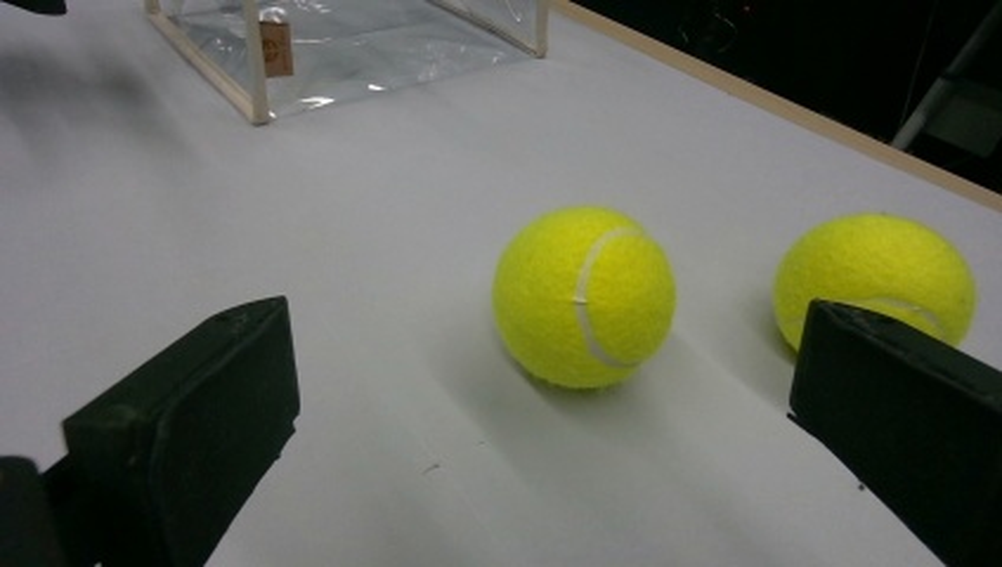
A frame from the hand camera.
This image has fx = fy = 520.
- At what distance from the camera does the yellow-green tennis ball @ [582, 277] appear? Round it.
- 16 centimeters.
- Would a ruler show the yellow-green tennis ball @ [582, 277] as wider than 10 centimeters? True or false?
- False.
